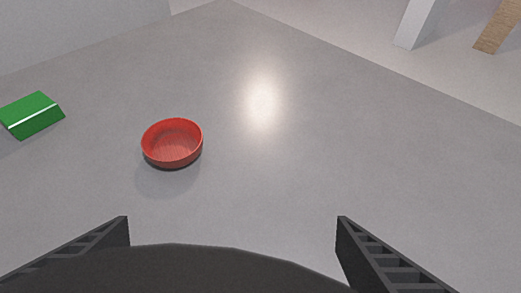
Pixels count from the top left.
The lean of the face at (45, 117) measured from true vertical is 0 degrees.
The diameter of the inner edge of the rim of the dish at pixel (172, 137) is 2 in.
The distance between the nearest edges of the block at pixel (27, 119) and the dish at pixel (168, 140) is 4 in.
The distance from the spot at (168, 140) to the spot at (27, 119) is 6 in.
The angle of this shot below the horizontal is 49 degrees.
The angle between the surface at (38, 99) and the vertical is 90 degrees.
